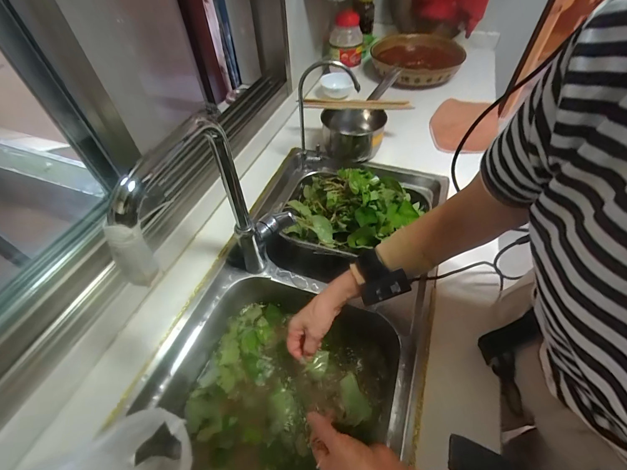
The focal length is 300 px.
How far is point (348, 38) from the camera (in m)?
0.94
